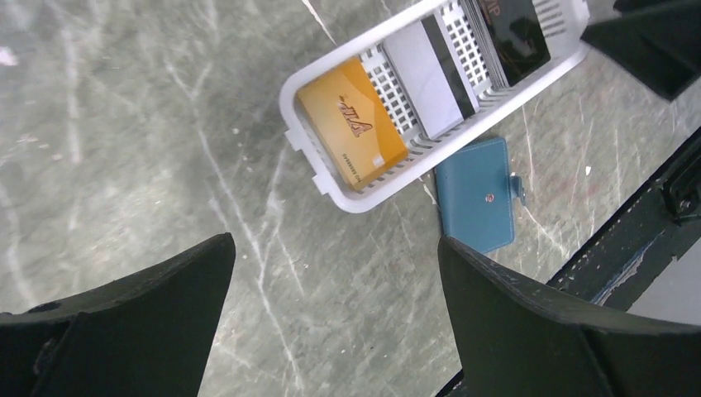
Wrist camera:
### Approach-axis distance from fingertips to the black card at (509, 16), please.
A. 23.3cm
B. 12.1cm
A.

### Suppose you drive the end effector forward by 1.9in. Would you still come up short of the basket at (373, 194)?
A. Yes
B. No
A.

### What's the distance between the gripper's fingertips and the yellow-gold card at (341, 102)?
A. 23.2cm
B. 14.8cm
B.

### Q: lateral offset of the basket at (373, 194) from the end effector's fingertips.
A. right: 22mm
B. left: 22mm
A.

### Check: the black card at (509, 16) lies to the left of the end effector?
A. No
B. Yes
A.

